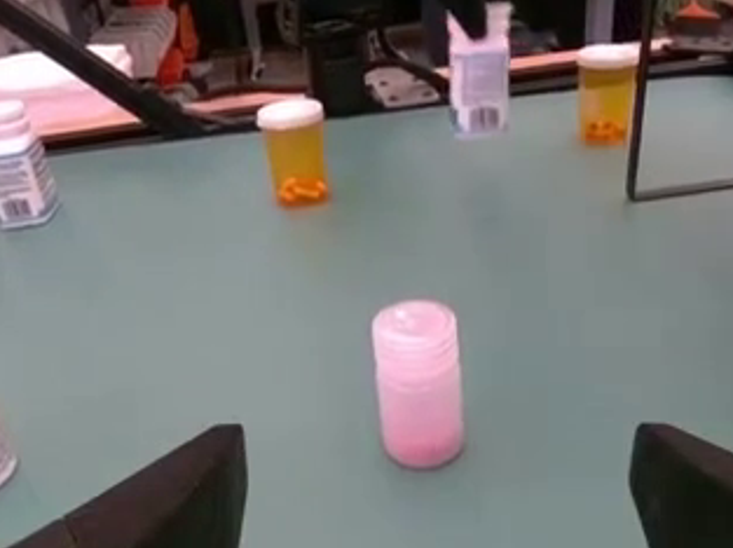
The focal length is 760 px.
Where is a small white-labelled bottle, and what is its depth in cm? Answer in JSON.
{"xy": [10, 146], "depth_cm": 52.9}
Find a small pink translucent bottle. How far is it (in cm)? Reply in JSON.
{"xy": [415, 333], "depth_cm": 27.7}
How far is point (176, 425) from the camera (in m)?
0.342
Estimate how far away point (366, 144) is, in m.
0.626
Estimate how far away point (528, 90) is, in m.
0.705
